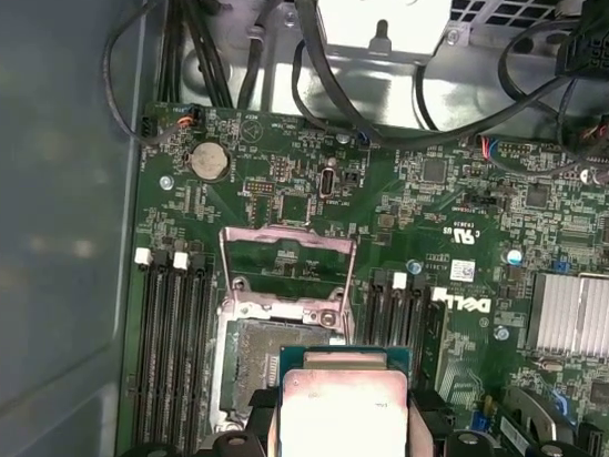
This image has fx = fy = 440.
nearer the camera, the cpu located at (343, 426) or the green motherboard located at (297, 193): The cpu.
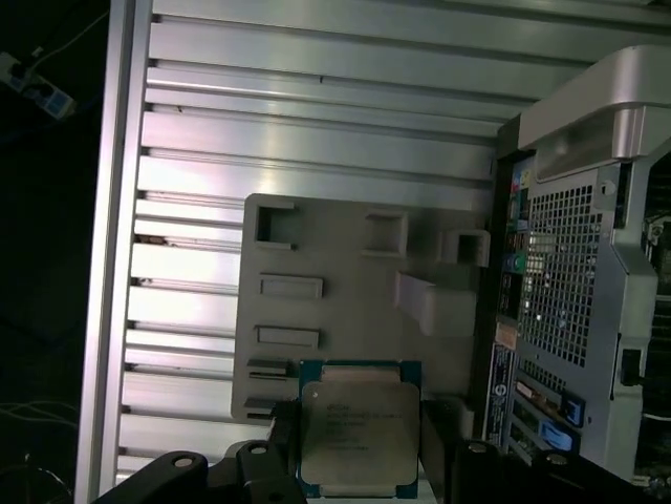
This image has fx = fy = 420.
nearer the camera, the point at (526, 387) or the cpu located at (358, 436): The cpu located at (358, 436).
